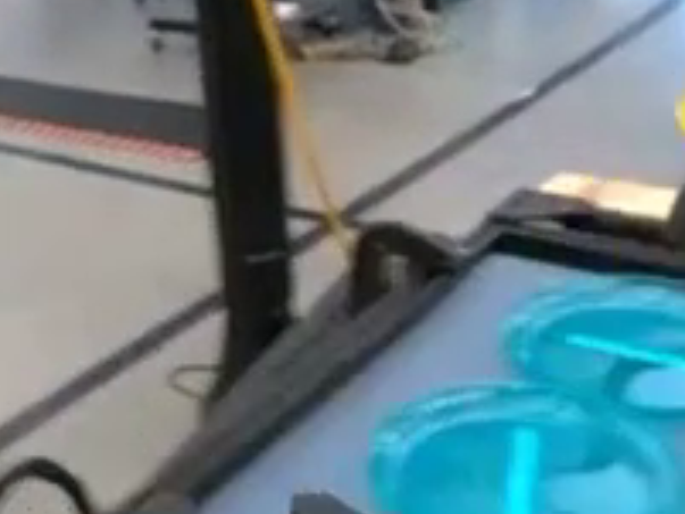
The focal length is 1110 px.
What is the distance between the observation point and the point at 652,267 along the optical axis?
80.4cm

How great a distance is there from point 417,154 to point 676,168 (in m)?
0.715

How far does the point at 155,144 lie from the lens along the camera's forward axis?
3.675m

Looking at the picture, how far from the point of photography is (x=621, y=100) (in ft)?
12.736

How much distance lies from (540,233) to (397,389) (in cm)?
22.9

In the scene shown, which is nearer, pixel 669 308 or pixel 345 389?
pixel 345 389

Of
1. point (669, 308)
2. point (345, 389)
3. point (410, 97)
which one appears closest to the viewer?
point (345, 389)

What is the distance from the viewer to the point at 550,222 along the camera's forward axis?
2.803 feet

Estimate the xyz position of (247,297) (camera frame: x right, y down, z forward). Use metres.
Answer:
(-0.172, 0.073, 1.970)

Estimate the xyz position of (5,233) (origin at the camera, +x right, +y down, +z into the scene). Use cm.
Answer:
(-95.8, -7.3, 306.0)

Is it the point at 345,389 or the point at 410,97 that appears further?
the point at 410,97

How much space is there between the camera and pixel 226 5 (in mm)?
1694

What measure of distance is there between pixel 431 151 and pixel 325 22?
1.479 m

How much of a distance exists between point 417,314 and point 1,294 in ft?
7.092

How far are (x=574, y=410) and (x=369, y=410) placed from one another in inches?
4.38

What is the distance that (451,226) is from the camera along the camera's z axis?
298.7 cm

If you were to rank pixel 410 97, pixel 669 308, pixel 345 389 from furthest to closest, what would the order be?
pixel 410 97, pixel 669 308, pixel 345 389

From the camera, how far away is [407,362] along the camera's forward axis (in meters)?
0.693

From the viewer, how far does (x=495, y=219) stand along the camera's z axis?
86.0 cm

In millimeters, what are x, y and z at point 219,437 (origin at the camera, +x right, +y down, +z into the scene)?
(-66, 97, 589)

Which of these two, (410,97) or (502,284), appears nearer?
(502,284)

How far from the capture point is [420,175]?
330.5cm

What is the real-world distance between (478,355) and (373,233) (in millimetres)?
138
